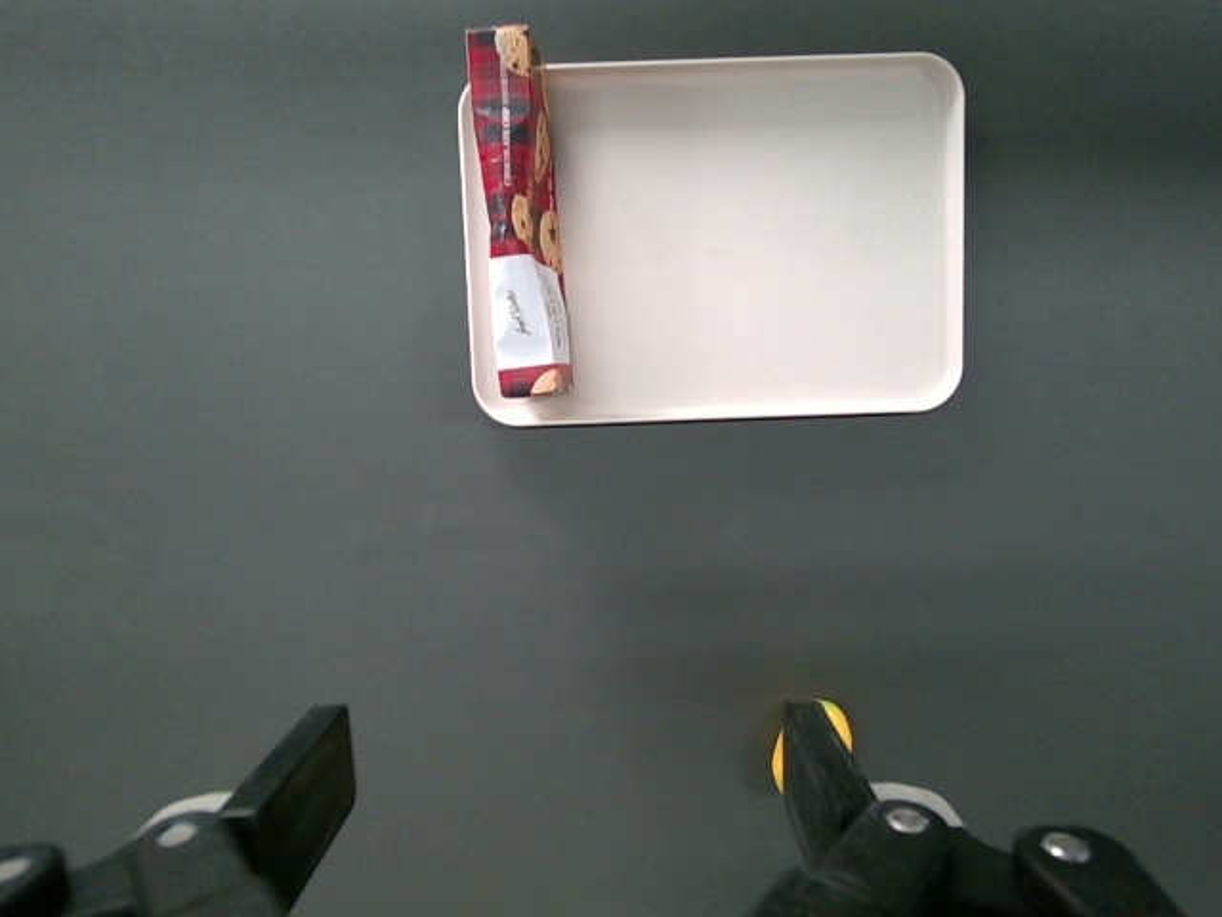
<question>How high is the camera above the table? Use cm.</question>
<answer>around 58.1 centimetres</answer>
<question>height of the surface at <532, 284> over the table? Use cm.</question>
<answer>around 7.1 centimetres</answer>
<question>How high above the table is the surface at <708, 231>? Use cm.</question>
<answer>around 0.0 centimetres</answer>
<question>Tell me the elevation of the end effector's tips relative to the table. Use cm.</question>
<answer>around 42.4 centimetres</answer>
